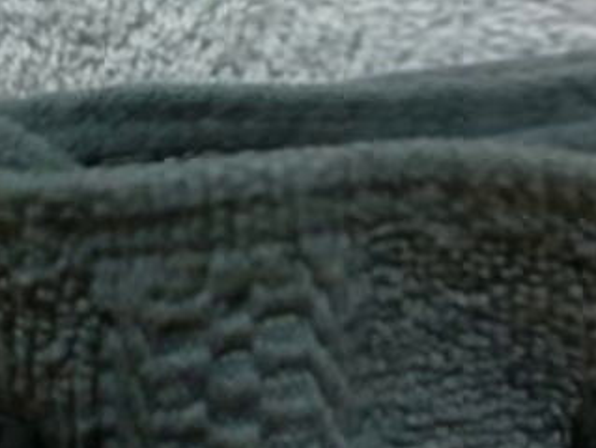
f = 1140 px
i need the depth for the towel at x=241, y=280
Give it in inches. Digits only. 3.9
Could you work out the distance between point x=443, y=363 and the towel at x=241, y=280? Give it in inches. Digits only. 0.8
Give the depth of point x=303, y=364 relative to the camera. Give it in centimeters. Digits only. 10.0
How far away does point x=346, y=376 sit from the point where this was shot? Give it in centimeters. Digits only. 10.1
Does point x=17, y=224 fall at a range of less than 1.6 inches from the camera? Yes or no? No
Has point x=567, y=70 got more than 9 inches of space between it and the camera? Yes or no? No
